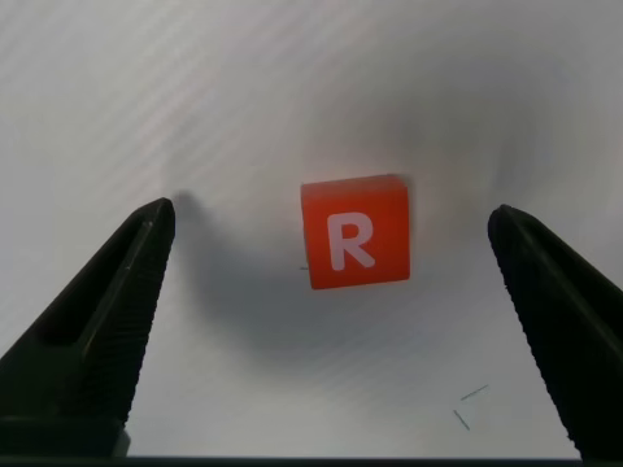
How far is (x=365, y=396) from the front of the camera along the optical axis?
16.0cm

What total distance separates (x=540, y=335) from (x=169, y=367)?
121mm

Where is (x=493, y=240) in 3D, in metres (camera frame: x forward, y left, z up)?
(0.122, -0.052, -0.002)

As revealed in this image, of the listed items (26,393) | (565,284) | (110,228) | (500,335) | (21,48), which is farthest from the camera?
(500,335)

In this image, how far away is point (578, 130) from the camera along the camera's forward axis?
126mm

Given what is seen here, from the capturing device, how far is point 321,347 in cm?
15.1

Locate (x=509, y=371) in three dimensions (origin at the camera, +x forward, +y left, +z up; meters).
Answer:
(0.158, -0.074, -0.051)

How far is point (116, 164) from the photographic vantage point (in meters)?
0.124

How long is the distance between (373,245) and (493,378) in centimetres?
8.3

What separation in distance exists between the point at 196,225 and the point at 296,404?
80 millimetres

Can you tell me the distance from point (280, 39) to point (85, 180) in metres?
0.072

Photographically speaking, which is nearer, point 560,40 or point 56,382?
point 56,382

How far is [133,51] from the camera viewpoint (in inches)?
4.43

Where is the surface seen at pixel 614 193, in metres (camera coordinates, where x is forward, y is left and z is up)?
(0.134, -0.095, 0.012)

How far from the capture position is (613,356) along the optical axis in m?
0.075

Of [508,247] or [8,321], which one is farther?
[8,321]

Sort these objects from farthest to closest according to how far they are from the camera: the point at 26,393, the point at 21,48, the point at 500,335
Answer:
1. the point at 500,335
2. the point at 21,48
3. the point at 26,393

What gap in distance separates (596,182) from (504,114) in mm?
38

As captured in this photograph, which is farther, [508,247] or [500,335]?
[500,335]

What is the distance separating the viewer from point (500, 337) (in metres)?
0.152

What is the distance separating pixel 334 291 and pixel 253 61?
76 millimetres

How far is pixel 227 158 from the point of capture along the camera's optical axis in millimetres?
124

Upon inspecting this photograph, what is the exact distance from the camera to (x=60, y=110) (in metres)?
0.117
